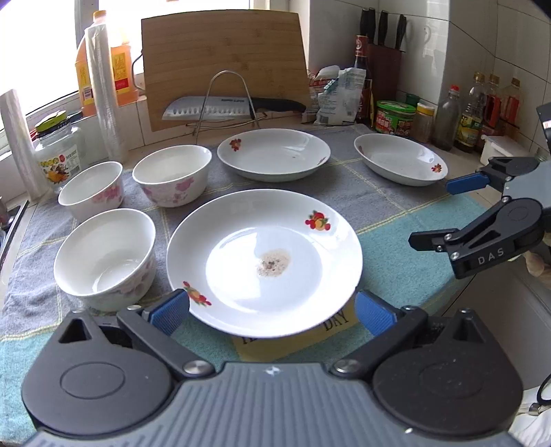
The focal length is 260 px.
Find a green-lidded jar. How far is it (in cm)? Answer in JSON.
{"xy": [395, 117], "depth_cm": 51.7}
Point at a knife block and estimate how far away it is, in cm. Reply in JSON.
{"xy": [383, 59], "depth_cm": 52.0}
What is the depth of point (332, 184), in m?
0.375
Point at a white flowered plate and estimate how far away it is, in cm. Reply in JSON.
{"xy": [264, 263], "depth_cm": 25.4}
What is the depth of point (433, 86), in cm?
49.8
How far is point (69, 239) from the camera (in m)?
0.203
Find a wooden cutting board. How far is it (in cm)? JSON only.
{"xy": [186, 47], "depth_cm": 39.0}
